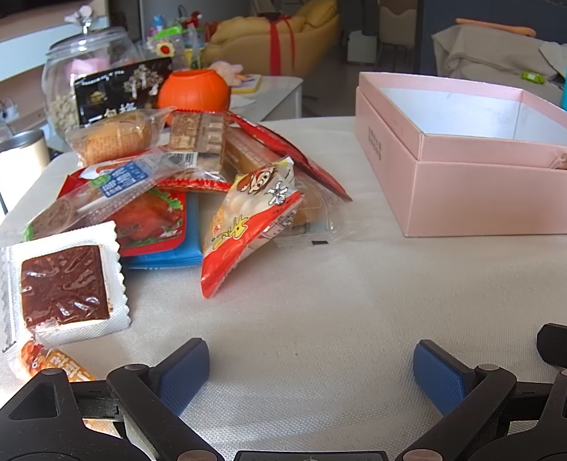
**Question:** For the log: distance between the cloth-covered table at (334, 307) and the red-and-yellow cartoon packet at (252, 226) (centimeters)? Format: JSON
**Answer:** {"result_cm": 5.5}

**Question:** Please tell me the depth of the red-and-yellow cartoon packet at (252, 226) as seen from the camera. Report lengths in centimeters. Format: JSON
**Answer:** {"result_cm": 18.3}

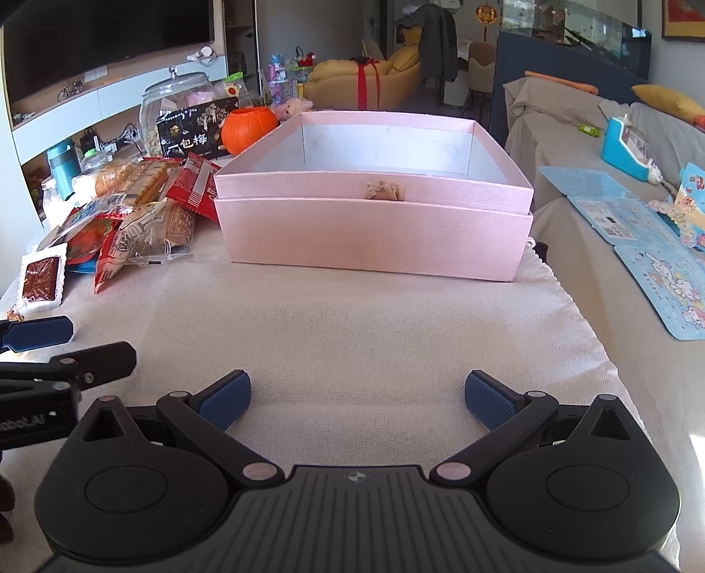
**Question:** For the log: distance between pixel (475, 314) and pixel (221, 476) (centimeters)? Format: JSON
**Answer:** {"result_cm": 16.0}

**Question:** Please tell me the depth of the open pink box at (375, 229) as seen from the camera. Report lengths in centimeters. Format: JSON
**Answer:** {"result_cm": 18.8}

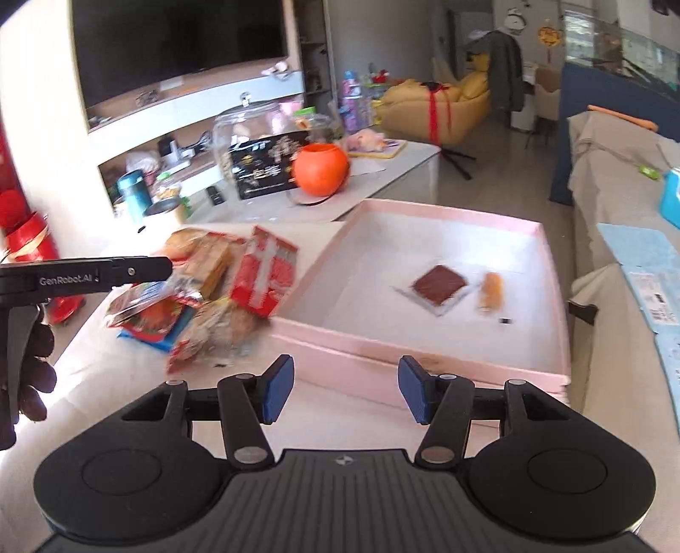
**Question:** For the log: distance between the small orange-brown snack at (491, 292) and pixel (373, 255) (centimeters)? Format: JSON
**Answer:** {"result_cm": 13.9}

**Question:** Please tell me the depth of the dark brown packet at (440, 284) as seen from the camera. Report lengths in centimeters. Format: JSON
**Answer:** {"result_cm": 30.8}

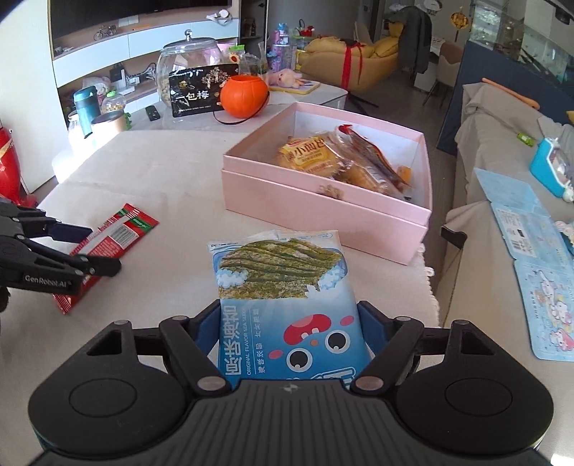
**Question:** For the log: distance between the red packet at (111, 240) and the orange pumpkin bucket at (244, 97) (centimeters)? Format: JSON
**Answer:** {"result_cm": 60.6}

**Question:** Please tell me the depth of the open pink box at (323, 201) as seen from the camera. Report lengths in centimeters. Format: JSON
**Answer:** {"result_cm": 22.6}

